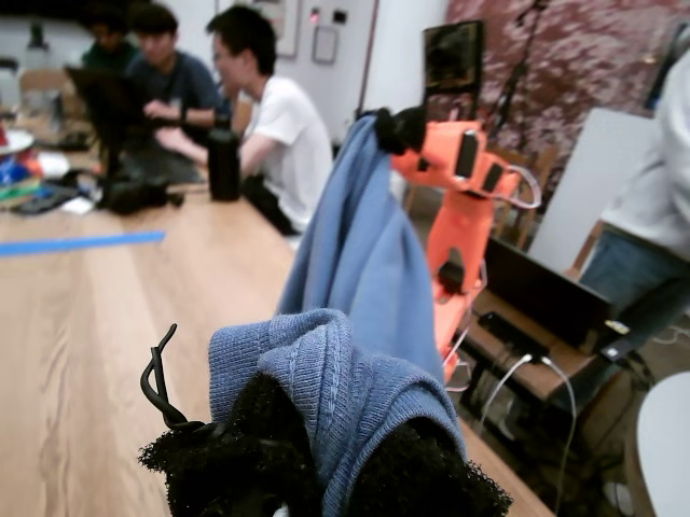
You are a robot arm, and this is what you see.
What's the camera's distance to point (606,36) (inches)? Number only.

71.0

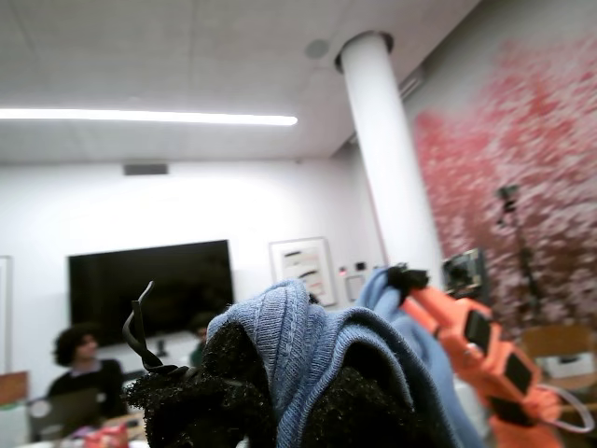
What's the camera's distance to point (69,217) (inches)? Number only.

110.9

